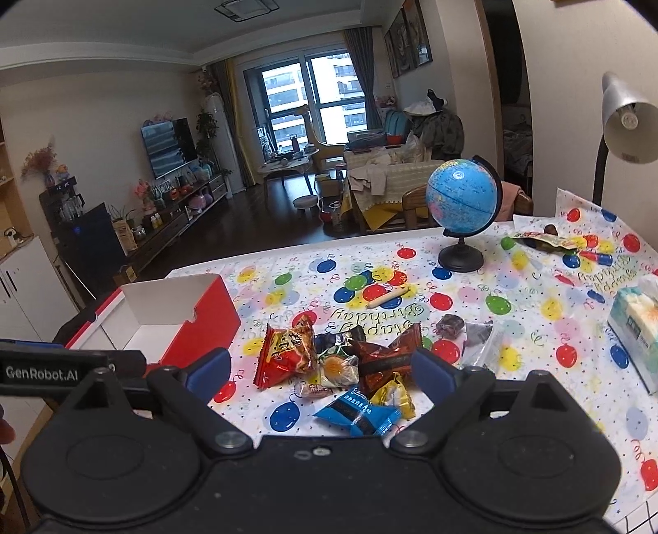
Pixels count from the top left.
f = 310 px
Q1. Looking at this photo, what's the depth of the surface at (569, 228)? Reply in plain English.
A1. About 54.5 cm.

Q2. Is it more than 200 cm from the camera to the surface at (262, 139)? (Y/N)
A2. Y

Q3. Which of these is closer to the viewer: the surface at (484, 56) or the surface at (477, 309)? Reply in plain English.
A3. The surface at (477, 309) sits closer.

